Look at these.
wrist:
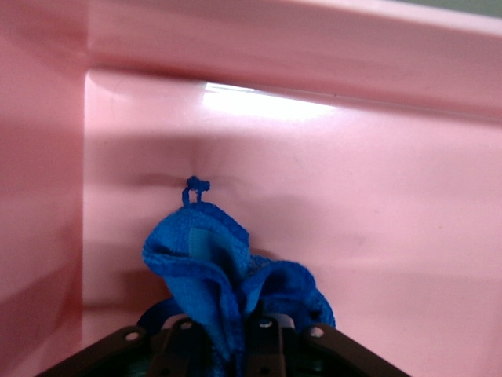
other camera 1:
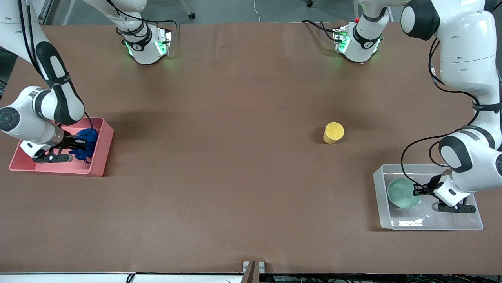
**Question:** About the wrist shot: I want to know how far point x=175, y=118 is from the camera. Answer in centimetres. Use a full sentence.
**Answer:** Measured from the camera, point x=175, y=118 is 17cm away.

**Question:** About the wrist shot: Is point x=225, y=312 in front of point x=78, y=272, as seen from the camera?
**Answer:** Yep

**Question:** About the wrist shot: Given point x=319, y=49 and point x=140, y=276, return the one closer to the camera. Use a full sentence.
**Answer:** For point x=319, y=49 versus point x=140, y=276, closer to the camera is point x=319, y=49.

